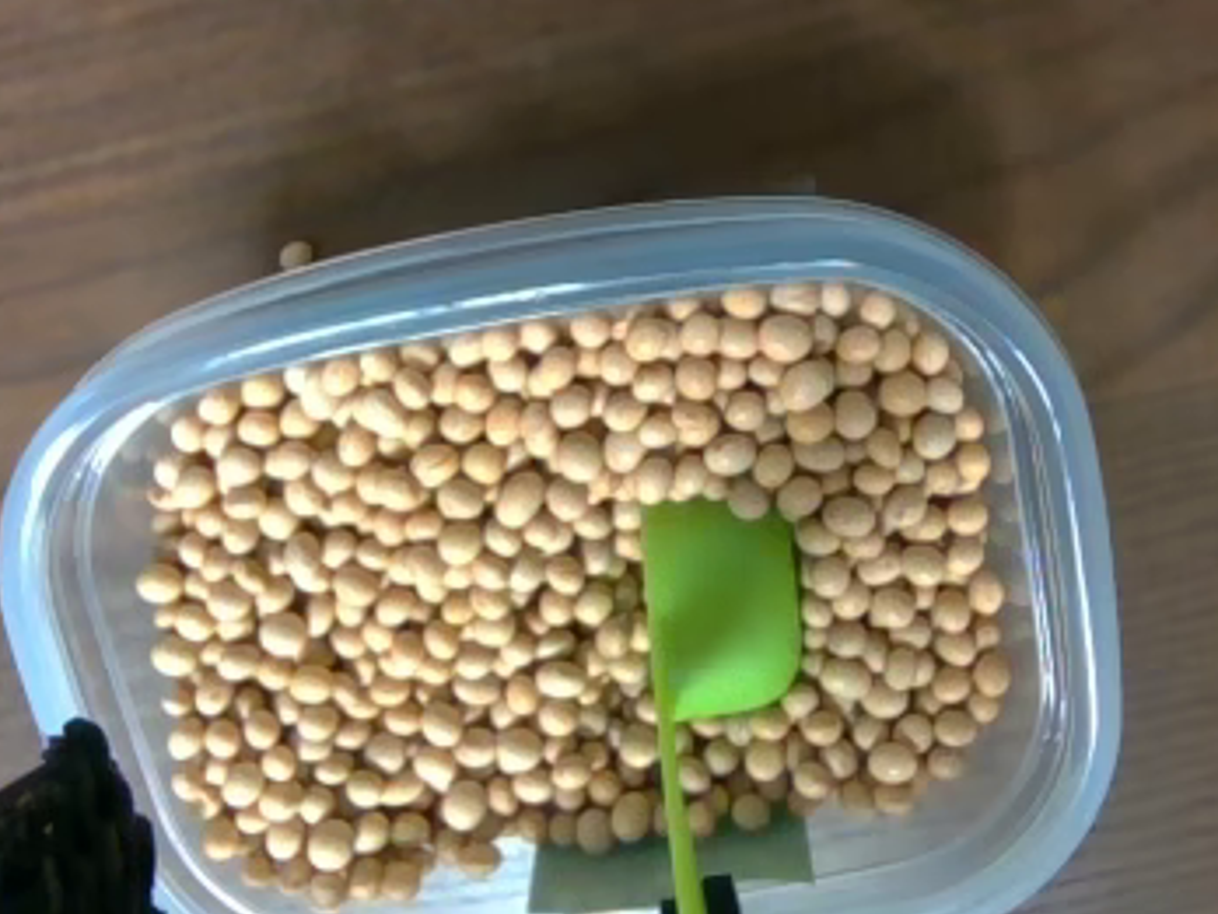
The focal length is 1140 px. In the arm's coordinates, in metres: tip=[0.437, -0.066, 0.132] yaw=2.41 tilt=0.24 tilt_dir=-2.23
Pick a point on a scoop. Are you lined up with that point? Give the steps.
Scoop: pixel (719, 558)
Going straight down, the gripper lands at: (677, 526)
Gap right in the image ≈ 0.006 m
Gap up in the image ≈ -0.005 m
Image right, in the arm's axes = (cos(yaw), sin(yaw)) = (cos(2.41), sin(2.41)) = (-0.744, 0.668)
Image up, in the arm's axes = (-sin(yaw), cos(yaw)) = (-0.668, -0.744)
Move = gap right · image right + gap up · image up = 0.006 · (-0.744, 0.668) + (-0.005) · (-0.668, -0.744) = (-0.001, 0.008) m
Target = tip + move = (0.437, -0.066) + (-0.001, 0.008) = (0.436, -0.058) m
Length of the move = √((-0.001)² + 0.008²) = 0.008 m
Lined up (within 0.02 m)? 0.008 < 0.02, so yes
